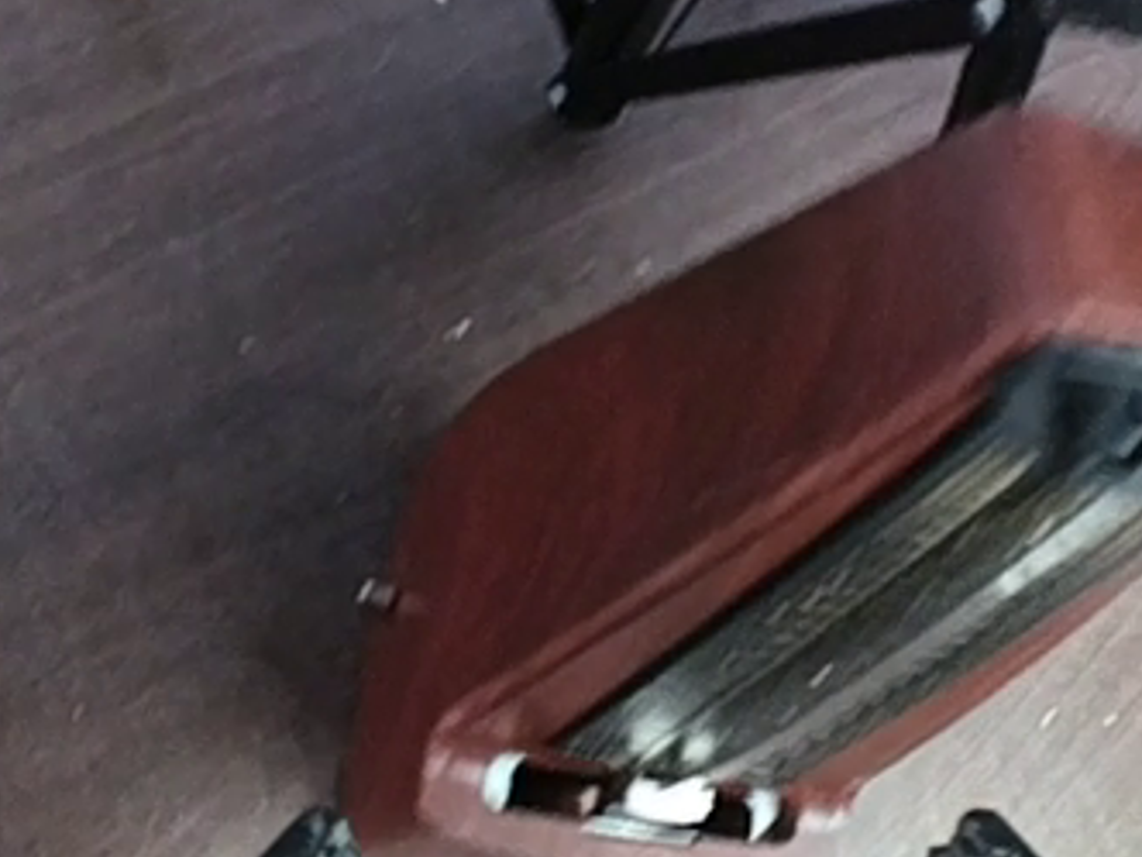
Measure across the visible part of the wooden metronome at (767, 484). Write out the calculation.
Physical size: about 7.8 cm
Endpoints: (610, 312), (972, 708)
Apparent size = sqrt((972 - 610)^2 + (708 - 312)^2) = 537 px
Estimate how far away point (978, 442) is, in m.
0.099
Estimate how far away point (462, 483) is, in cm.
21.1
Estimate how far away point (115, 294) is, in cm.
26.3
